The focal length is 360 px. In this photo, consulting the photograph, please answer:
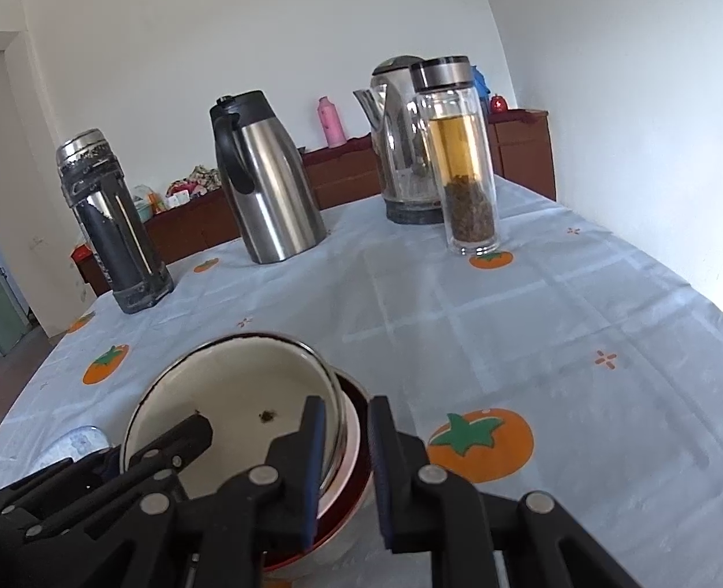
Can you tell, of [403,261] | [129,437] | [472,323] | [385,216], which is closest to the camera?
[129,437]

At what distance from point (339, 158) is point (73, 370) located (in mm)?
1948

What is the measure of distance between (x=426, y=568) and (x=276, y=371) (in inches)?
4.91

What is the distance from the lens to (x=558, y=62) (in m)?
1.531

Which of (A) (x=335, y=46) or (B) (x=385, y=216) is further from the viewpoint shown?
(A) (x=335, y=46)

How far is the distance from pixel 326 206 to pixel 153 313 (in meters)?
1.817

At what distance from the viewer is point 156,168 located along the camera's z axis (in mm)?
2300

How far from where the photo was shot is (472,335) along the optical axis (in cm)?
27.3

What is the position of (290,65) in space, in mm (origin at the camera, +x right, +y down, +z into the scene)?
(-465, -1594, 2054)

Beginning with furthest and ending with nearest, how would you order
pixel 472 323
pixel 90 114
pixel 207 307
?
1. pixel 90 114
2. pixel 207 307
3. pixel 472 323

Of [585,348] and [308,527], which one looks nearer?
[308,527]

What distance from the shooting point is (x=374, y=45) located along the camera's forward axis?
202.5 cm

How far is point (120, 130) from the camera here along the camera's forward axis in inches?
82.89

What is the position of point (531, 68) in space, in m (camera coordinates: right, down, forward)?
(1.158, -1.530, 1.828)

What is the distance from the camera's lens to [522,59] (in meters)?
1.868

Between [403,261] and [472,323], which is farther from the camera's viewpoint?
[403,261]

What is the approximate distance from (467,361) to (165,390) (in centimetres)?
20.1

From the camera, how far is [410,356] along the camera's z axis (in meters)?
0.269

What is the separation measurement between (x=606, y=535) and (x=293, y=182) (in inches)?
20.50

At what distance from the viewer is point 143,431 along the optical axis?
138 millimetres

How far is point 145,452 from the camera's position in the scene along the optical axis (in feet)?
0.369

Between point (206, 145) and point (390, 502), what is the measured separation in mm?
2732

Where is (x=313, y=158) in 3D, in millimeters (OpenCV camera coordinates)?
(-296, -865, 2121)
